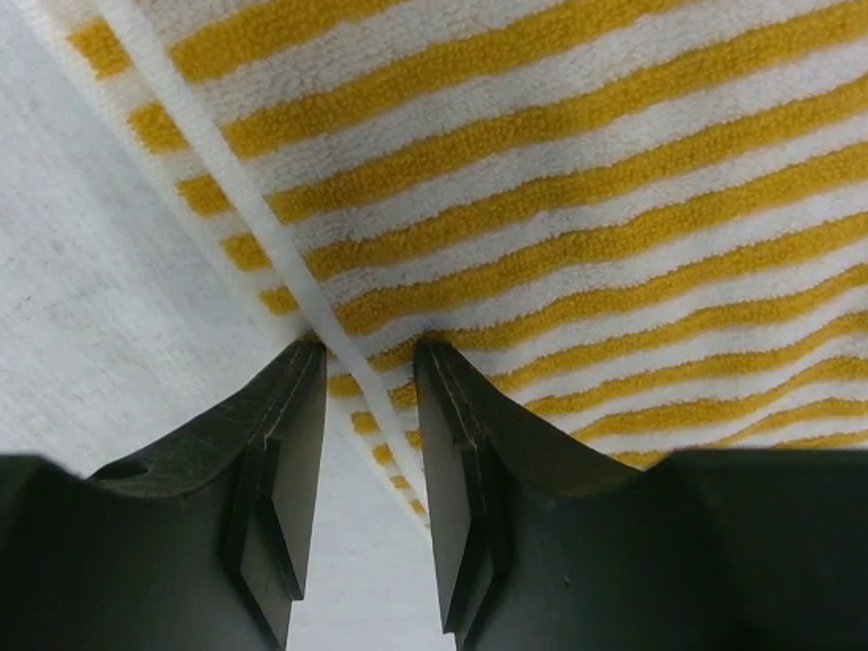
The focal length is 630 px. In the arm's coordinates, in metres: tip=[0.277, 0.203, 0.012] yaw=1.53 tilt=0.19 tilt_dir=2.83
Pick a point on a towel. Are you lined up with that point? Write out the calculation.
Towel: at (556, 132)
Going straight down, the gripper lands at: (359, 347)
Error right in the image ≈ 0.038 m
Error up in the image ≈ 0.055 m
Image right, in the arm's axes = (cos(yaw), sin(yaw)) = (cos(1.53), sin(1.53)) = (0.041, 0.999)
Image up, in the arm's axes = (-sin(yaw), cos(yaw)) = (-0.999, 0.041)
Move = error right × image right + error up × image up = 0.038 × (0.041, 0.999) + 0.055 × (-0.999, 0.041) = (-0.053, 0.040) m
Target = tip + move = (0.277, 0.203) + (-0.053, 0.040) = (0.224, 0.243) m
Length of the move = √((-0.053)² + 0.040²) = 0.066 m
Lined up (within 0.02 m)? 0.066 ≥ 0.02, so no
